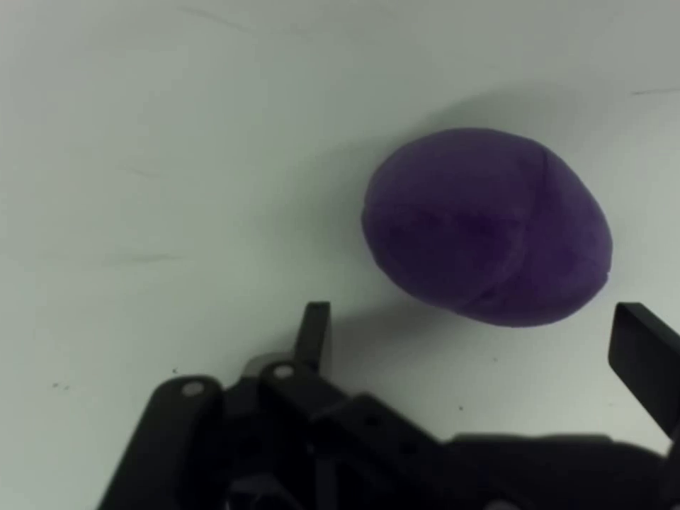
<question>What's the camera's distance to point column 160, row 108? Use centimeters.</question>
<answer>22.6cm.</answer>
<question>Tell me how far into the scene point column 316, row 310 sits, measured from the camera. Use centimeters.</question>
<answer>14.8cm.</answer>
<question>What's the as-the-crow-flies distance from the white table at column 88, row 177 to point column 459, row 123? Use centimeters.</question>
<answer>16.2cm.</answer>
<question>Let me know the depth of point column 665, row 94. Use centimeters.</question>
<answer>19.6cm.</answer>
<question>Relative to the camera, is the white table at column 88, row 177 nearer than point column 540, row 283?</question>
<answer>No.</answer>
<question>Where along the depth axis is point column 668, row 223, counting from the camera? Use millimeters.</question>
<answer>203mm.</answer>
